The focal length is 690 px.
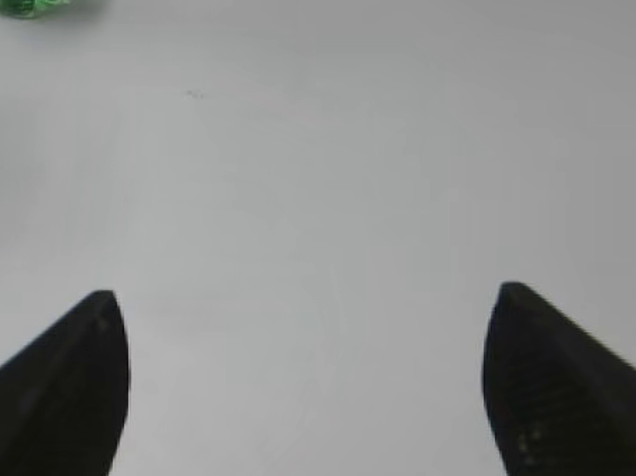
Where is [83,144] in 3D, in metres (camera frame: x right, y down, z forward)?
(-0.143, -0.058, 0.423)

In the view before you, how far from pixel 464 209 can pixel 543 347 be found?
0.31m

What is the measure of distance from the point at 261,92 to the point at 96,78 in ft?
0.36

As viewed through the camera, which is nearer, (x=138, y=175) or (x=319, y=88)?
(x=138, y=175)

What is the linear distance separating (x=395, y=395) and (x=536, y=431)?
0.24 m

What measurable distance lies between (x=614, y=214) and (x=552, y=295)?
0.07 metres

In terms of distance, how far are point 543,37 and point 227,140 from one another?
244 millimetres

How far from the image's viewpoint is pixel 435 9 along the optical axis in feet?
1.68

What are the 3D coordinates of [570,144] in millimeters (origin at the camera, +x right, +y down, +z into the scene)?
(159, -59, 435)

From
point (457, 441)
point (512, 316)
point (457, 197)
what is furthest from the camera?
point (457, 197)

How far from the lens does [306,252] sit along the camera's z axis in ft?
1.25

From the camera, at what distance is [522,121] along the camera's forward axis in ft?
1.46

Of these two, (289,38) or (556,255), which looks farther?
(289,38)

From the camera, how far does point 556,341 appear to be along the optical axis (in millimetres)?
99

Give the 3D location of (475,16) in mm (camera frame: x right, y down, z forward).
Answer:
(118, -165, 508)

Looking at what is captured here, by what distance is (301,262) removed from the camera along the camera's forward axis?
0.38 metres

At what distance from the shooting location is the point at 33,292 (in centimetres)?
36.4

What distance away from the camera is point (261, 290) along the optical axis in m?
0.37

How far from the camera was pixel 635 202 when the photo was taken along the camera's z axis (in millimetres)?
409

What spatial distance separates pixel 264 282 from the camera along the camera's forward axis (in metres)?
0.37

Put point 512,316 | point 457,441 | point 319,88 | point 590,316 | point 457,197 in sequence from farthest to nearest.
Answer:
point 319,88
point 457,197
point 590,316
point 457,441
point 512,316

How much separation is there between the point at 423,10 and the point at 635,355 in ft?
0.95

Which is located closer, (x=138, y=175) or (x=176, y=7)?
(x=138, y=175)
